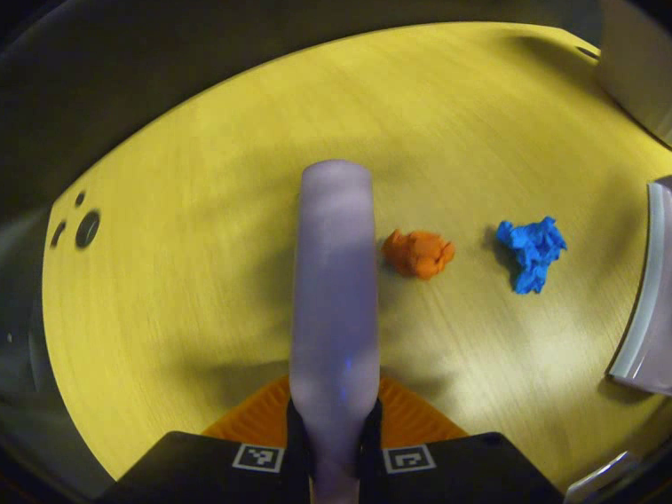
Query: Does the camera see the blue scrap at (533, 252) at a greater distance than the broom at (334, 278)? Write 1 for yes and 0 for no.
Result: 1
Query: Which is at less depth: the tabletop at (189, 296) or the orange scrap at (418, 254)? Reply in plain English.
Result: The orange scrap is closer to the camera.
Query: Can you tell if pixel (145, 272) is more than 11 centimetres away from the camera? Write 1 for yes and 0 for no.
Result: 1
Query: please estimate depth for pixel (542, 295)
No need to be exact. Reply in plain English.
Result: About 15 centimetres.
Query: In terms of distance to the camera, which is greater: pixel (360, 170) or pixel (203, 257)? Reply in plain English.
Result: Pixel (203, 257), I'd say.
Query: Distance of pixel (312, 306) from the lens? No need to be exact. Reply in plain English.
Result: The depth is 11 centimetres.
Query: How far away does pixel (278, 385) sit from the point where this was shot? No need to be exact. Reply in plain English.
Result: Its depth is about 12 centimetres.
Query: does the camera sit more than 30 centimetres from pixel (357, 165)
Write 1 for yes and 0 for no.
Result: 0
